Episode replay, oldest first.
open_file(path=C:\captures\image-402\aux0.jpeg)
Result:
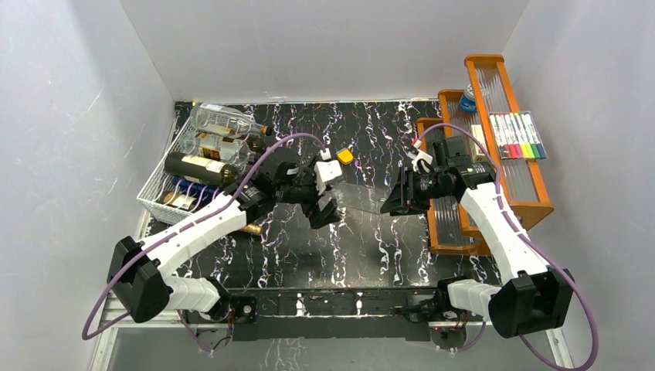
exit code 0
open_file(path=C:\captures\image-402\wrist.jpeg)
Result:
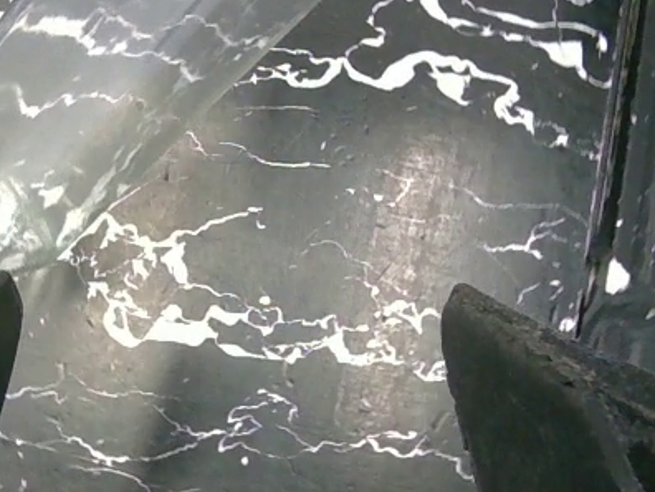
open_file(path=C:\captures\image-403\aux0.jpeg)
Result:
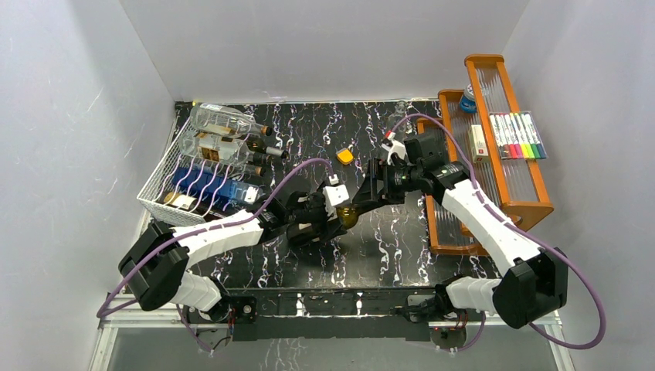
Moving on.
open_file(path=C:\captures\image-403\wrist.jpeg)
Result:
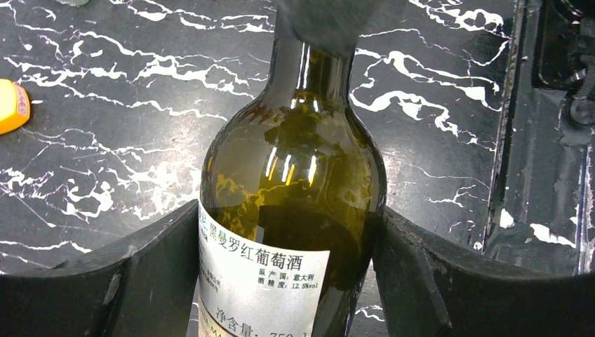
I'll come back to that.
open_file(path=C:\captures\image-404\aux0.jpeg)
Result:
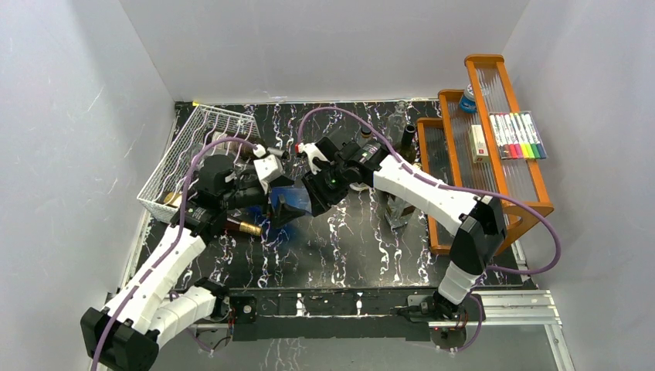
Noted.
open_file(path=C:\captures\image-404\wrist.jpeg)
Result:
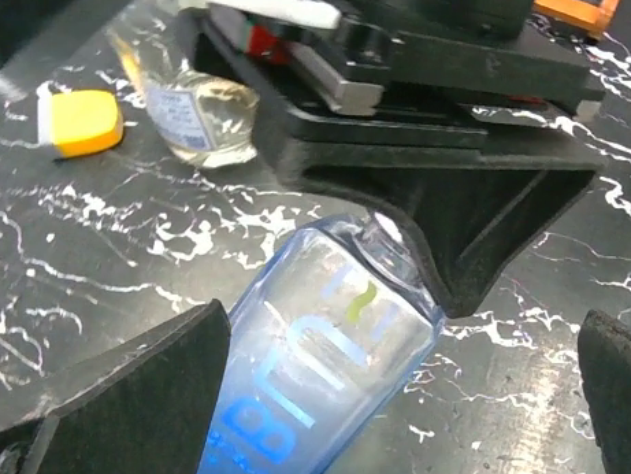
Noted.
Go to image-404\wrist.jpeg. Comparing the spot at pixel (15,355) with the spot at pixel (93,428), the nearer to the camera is the spot at pixel (93,428).
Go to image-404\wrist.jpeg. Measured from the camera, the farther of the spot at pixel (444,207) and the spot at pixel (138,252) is the spot at pixel (138,252).
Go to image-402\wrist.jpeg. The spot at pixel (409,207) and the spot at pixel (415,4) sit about 4 inches from each other.
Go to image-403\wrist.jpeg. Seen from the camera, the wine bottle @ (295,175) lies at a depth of 4 inches.
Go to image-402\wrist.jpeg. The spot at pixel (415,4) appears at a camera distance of 14 inches.
